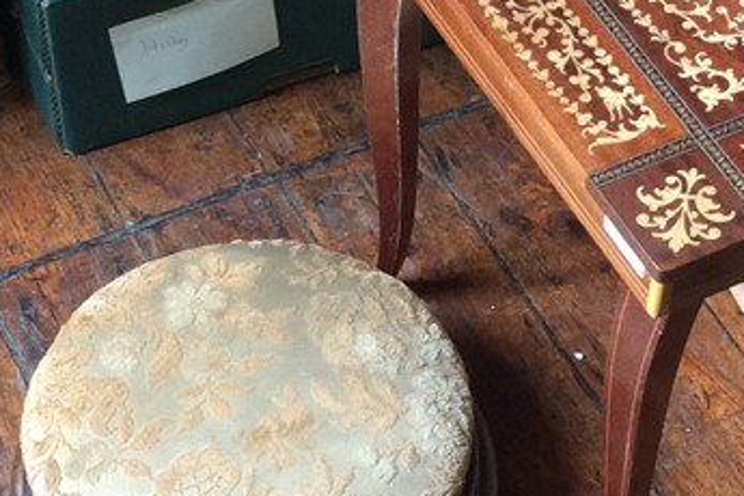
Question: Do you think pixel (669, 180) or the cabriole table leg seen at (391, 95) is closer to the camera? Reply in plain English.
Answer: Pixel (669, 180) and the cabriole table leg seen at (391, 95) differ in depth, and the closer of them is pixel (669, 180).

Question: I'd like the distance from the camera to the floral upholstered cushion. A rough figure will do. Reply in plain English.
Answer: In this image, the depth of the floral upholstered cushion is roughly 1.5 m.

Question: What is the depth value of pixel (63, 471)? A rough figure will do. Reply in plain English.
Answer: The z-distance from the camera to pixel (63, 471) is 1.5 m.

